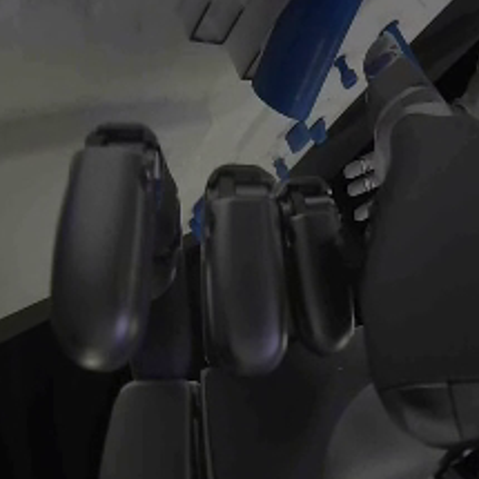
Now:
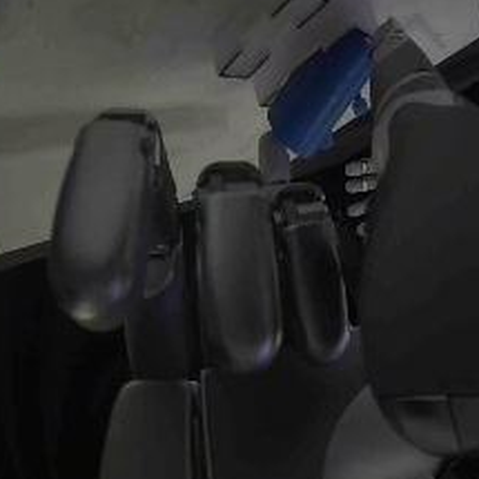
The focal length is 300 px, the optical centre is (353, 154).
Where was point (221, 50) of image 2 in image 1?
[190, 8]
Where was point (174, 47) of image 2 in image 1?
[140, 16]
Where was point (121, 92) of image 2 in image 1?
[87, 82]
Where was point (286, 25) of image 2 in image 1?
out of view
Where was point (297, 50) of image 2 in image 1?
out of view
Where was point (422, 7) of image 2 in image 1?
out of view
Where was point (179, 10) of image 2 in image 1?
out of view
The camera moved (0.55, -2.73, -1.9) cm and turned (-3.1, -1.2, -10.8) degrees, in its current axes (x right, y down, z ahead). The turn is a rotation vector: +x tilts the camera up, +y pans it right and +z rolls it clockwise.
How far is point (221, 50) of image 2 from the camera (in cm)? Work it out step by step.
Match in image 1: (190, 8)
Lens distortion: too large to triangulate
Estimated depth ≈ 12.7 cm
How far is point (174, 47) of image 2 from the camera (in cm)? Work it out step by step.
Match in image 1: (140, 16)
Lens distortion: too large to triangulate
Estimated depth ≈ 11.6 cm
